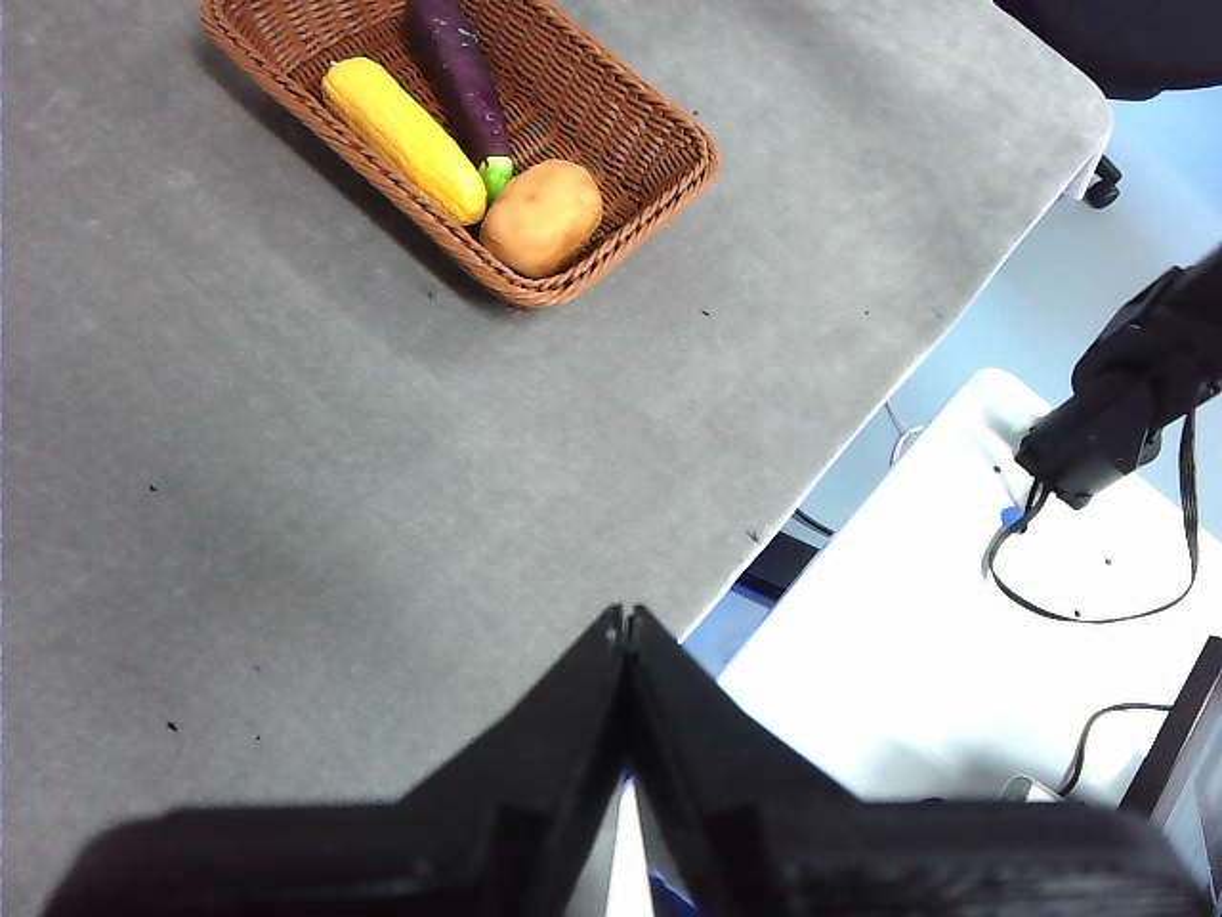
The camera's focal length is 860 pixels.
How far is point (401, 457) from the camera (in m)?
0.488
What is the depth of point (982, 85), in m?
0.779
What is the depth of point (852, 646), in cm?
51.3
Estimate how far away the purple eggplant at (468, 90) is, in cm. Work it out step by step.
Real size ≈ 3.8 cm
Endpoints: (443, 104), (492, 78)
Apparent size = √((492 - 443)² + (104 - 78)²) = 55 px
Depth = focal length · real size / apparent size = 860 · 3.8 / 55 = 59.4 cm
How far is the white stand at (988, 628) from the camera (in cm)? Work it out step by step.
Real size ≈ 18.6 cm
Endpoints: (850, 517), (1093, 712)
Apparent size = √((1093 - 850)² + (712 - 517)²) = 312 px
Depth = focal length · real size / apparent size = 860 · 18.6 / 312 = 51.3 cm
